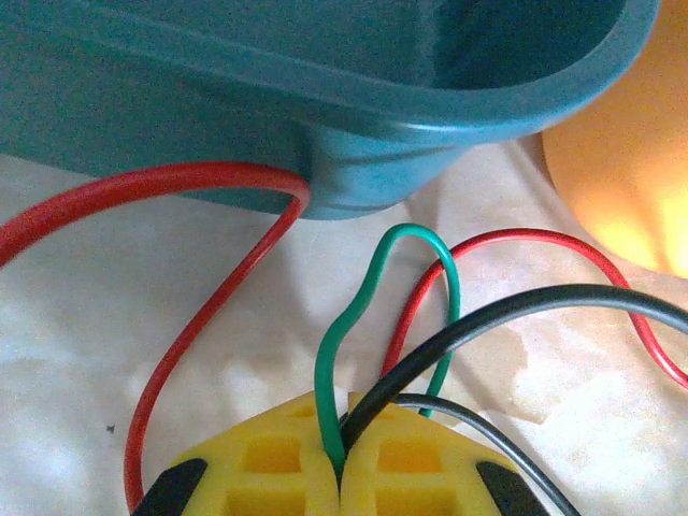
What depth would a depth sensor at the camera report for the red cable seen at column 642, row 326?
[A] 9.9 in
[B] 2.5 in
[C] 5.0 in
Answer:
C
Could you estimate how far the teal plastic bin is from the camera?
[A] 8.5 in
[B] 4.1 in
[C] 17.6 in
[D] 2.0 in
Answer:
D
